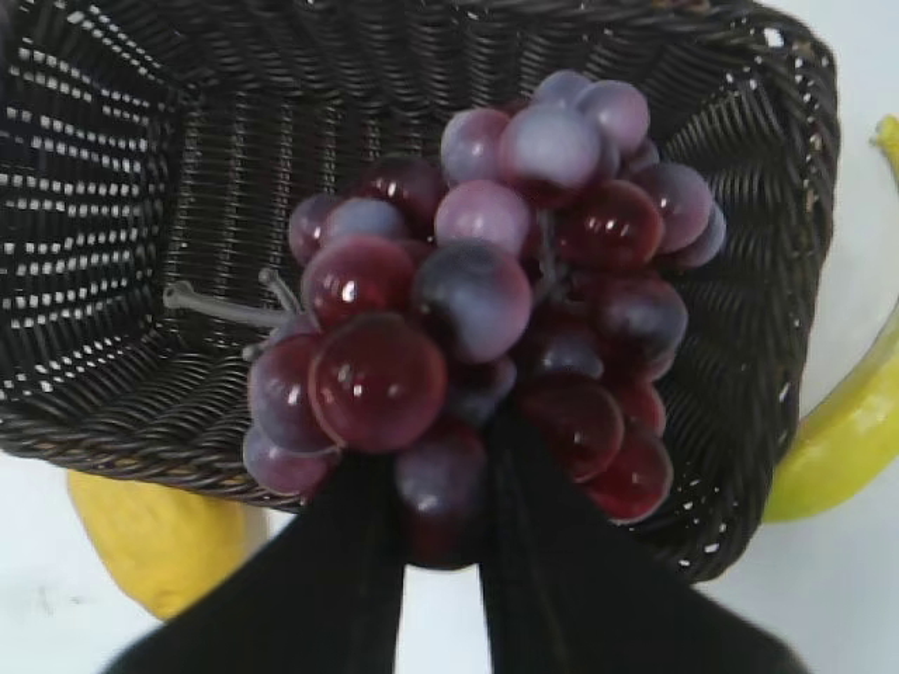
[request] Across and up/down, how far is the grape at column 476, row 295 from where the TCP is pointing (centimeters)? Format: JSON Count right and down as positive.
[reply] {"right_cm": 0.4, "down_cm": -3.5}
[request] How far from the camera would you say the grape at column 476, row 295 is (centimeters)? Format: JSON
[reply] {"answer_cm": 9.8}
